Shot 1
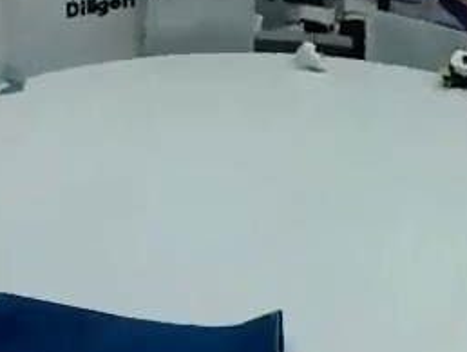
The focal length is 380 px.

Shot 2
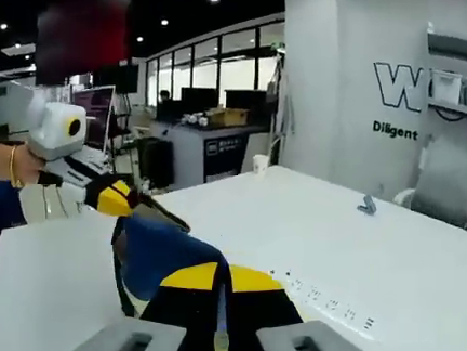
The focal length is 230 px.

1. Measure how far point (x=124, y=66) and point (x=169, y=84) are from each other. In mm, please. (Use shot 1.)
252
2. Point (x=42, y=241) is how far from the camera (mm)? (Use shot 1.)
244
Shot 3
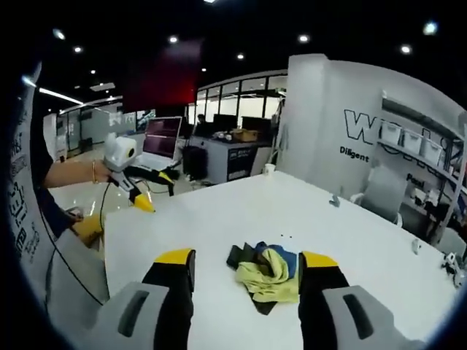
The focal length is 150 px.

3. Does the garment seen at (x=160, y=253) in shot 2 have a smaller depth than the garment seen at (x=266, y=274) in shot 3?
Yes
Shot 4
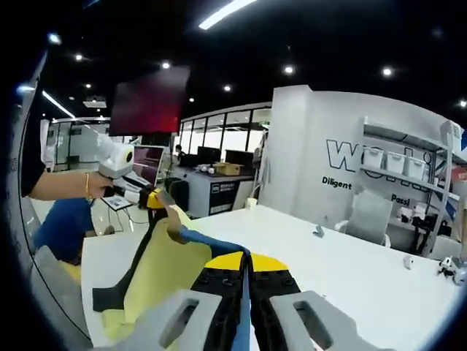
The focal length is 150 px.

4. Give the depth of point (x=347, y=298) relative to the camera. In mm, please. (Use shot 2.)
302
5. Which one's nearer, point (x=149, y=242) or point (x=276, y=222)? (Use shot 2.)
point (x=149, y=242)
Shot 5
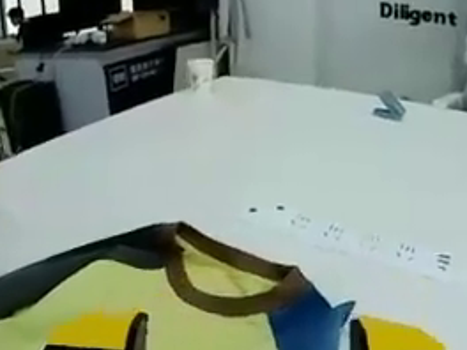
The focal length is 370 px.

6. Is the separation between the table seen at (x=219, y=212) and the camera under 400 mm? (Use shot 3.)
No
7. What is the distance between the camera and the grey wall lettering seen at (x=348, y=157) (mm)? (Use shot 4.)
2114
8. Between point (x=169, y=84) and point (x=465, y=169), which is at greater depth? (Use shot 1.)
point (x=169, y=84)
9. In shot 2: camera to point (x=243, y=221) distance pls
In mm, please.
505
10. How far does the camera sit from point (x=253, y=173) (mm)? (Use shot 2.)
741
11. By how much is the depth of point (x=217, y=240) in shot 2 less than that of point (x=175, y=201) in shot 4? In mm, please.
2233
